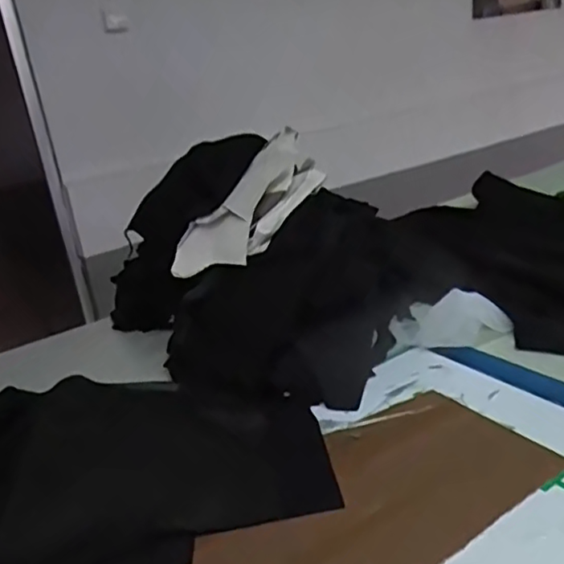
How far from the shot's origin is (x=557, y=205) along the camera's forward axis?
3.558ft

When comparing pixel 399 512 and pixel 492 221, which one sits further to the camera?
pixel 492 221

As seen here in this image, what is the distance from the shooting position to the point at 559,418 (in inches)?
20.65

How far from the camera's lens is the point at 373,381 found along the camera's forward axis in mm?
620

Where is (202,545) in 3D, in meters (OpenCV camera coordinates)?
(-0.058, 0.192, 0.437)

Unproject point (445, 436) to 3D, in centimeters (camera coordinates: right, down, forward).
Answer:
(14.1, 13.3, 51.5)

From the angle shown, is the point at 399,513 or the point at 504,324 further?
the point at 504,324

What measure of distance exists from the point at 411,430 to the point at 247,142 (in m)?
0.42

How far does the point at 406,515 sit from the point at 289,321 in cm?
22.9

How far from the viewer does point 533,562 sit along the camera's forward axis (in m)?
0.39

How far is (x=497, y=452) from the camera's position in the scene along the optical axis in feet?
1.60

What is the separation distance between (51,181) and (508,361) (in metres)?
1.79

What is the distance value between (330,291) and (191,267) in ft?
0.56

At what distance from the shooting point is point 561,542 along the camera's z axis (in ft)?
1.30

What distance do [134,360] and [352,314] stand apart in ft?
0.90

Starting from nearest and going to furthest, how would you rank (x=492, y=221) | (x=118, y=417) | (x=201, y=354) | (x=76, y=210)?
(x=118, y=417) < (x=201, y=354) < (x=492, y=221) < (x=76, y=210)

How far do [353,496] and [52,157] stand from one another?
189.4 centimetres

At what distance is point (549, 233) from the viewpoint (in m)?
1.08

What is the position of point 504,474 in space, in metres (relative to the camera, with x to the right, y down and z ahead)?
(0.173, 0.149, 0.465)

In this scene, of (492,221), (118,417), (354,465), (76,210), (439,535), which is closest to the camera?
(439,535)

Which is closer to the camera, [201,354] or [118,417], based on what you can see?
[118,417]

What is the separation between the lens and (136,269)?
82.3 centimetres

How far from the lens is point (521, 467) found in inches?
18.49
